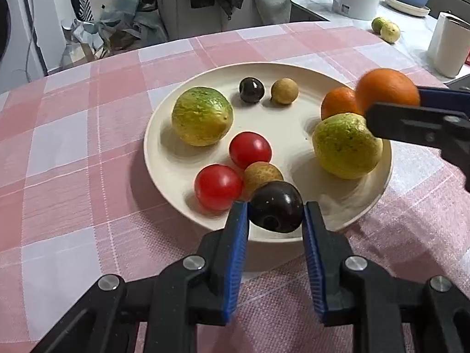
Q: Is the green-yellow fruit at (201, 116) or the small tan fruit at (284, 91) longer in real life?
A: the green-yellow fruit
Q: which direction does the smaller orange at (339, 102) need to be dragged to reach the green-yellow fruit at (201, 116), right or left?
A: left
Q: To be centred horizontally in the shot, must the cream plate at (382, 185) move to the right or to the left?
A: left
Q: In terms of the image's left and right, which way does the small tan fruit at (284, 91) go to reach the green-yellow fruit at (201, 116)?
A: left
